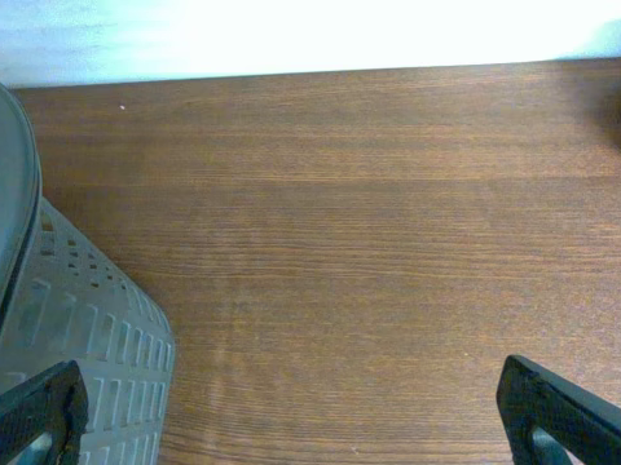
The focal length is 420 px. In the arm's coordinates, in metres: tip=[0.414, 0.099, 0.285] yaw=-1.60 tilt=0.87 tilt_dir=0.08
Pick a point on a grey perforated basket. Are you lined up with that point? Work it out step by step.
Grey perforated basket: pixel (7, 299)
Where the gripper would land if lowered straight down: (336, 404)
Gap right in the picture ~ -0.100 m
Gap up in the picture ~ 0.027 m
Picture right, in the arm's axes = (cos(yaw), sin(yaw)) = (cos(-1.60), sin(-1.60)) = (-0.029, -1.000)
Picture up, in the arm's axes = (-sin(yaw), cos(yaw)) = (1.000, -0.029)
Move = gap right * picture right + gap up * picture up = -0.100 * (-0.029, -1.000) + 0.027 * (1.000, -0.029) = (0.030, 0.099) m
Goal = tip + move = (0.414, 0.099) + (0.030, 0.099) = (0.444, 0.198) m
Length of the move = sqrt(0.030**2 + 0.099**2) = 0.103 m
Lined up (within 0.02 m)? 0.103 >= 0.02, so no
